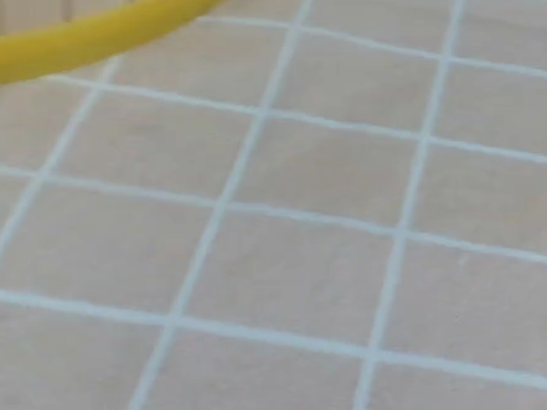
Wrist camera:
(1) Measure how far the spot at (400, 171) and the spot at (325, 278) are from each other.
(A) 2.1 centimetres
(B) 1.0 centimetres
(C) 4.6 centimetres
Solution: C
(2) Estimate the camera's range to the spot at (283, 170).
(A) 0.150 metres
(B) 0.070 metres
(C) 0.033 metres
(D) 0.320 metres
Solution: D
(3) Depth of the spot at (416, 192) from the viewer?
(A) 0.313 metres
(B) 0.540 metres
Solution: A
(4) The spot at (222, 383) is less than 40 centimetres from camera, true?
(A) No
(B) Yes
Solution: B
